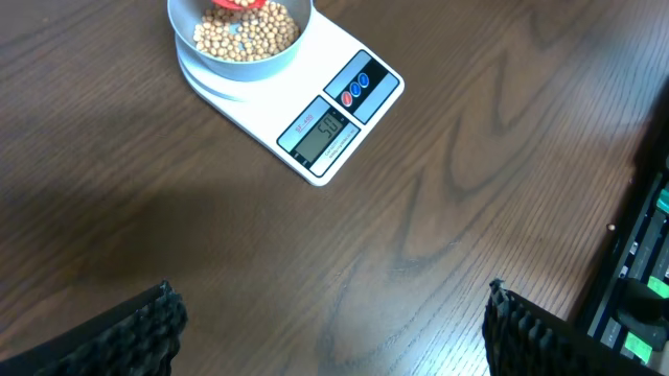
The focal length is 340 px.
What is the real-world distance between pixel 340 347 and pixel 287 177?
16.4 cm

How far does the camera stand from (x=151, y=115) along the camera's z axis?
33.6 cm

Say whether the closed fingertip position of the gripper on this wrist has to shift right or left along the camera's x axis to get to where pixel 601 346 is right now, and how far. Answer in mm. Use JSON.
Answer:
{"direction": "right", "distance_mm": 53}

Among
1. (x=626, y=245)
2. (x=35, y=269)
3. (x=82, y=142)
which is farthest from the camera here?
(x=626, y=245)

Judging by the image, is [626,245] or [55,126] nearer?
[55,126]

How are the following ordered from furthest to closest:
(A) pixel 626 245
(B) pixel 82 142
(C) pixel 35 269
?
(A) pixel 626 245 → (B) pixel 82 142 → (C) pixel 35 269

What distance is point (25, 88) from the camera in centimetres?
33.0

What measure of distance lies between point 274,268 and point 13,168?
0.256 meters

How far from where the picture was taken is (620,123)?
1.321ft

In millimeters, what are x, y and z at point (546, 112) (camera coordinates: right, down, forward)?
(245, -89, 395)

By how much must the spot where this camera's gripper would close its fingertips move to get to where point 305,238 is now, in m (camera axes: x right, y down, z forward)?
(-0.028, 0.014, 0.226)

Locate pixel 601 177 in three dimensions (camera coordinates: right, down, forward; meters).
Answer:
(0.299, -0.012, 0.380)

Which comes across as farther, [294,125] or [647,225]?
[647,225]

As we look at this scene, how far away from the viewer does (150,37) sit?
0.361 metres

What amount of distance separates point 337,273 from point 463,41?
12.33 inches

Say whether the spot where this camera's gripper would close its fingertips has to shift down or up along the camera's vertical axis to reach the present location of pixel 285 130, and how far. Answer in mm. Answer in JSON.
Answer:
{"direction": "up", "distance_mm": 89}

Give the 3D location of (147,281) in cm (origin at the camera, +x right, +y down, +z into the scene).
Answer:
(-16.5, 8.2, 29.4)

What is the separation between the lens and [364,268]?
1.050 ft

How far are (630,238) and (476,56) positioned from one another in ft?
0.845

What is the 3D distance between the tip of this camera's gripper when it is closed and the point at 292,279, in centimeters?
22.3

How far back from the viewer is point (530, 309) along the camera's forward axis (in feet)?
0.270

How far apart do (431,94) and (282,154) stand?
0.604ft

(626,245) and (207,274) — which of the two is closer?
(207,274)

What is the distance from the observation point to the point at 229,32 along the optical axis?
12.60 inches

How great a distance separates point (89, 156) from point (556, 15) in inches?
22.47

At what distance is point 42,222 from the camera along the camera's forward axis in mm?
297

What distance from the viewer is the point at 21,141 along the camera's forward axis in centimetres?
31.5
